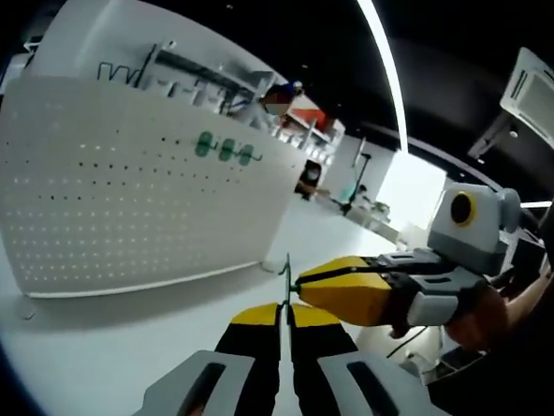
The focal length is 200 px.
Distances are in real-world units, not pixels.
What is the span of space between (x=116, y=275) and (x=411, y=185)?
5815 mm

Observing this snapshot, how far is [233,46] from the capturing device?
7.335 ft

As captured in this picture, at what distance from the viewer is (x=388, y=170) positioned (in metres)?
4.81

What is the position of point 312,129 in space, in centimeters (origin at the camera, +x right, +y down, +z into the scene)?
(66.5, -149.6, 356.6)

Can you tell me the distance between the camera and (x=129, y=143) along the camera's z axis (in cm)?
22.0

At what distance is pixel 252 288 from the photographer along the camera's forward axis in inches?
19.57

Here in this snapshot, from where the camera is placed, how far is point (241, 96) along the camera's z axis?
2.80 metres

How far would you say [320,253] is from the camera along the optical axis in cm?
87.8

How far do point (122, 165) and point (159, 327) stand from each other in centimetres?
28.5

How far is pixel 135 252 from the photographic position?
0.965 ft

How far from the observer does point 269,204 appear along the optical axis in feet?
1.74

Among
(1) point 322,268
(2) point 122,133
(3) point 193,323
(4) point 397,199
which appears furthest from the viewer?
(4) point 397,199

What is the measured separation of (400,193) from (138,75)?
19.626ft

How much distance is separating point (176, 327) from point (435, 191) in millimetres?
5917

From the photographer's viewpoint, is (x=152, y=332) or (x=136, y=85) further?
(x=136, y=85)

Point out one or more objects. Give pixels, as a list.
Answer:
- hook (286, 274)
- white table (92, 342)

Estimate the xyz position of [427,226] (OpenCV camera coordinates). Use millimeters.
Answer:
(3944, 469, 4131)
